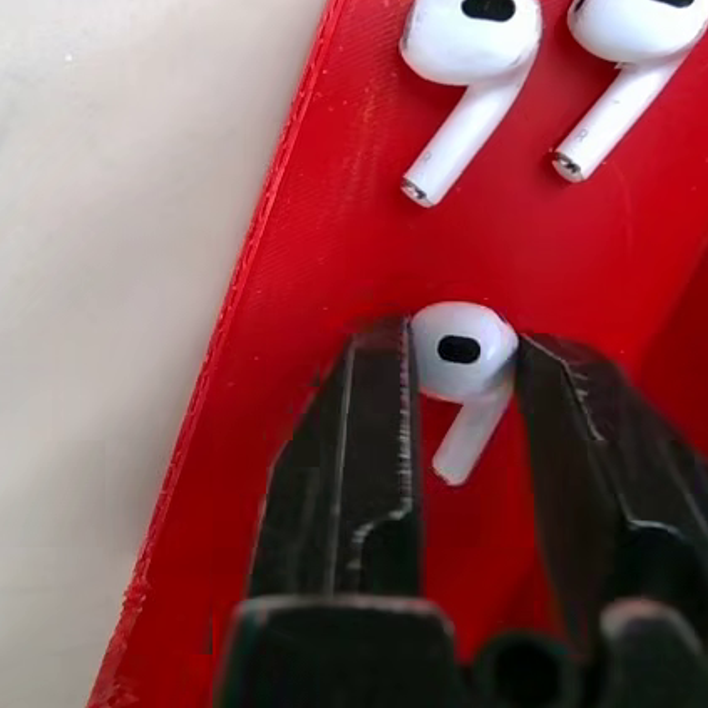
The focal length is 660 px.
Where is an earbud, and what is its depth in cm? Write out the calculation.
Position in the image: (640, 9)
Edge pixels: (571, 29), (658, 92)
Apparent span = √((658 - 571)² + (92 - 29)²) = 107 px
True span ≈ 1.5 cm
Depth = focal length · true span / apparent span = 660 · 1.5 / 107 = 9.3 cm
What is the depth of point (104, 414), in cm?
10.5
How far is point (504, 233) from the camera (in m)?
0.104
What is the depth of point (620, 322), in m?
0.112
